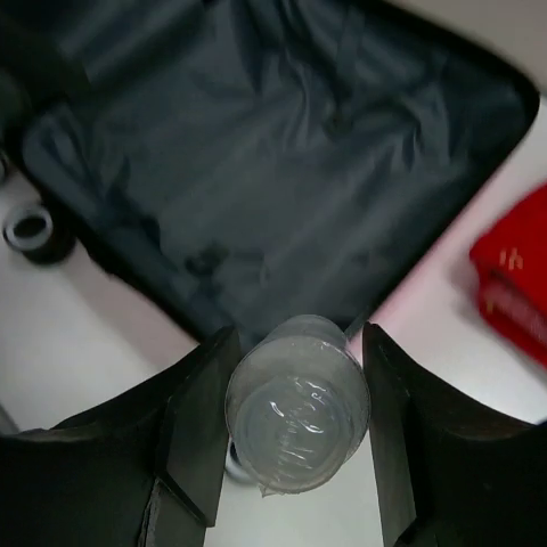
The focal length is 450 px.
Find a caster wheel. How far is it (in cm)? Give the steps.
Position in the image: (34, 233)
Edges: (12, 210), (62, 260)
Size in pixels = √((62 - 12)² + (260 - 210)²) = 71 px
Physical size ≈ 7.4 cm
Distance = focal length × physical size / size in pixels = 450 × 7.4 / 71 = 46.9 cm
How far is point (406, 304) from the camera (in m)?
0.455
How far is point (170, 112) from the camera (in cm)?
54.1
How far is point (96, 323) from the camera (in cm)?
45.9
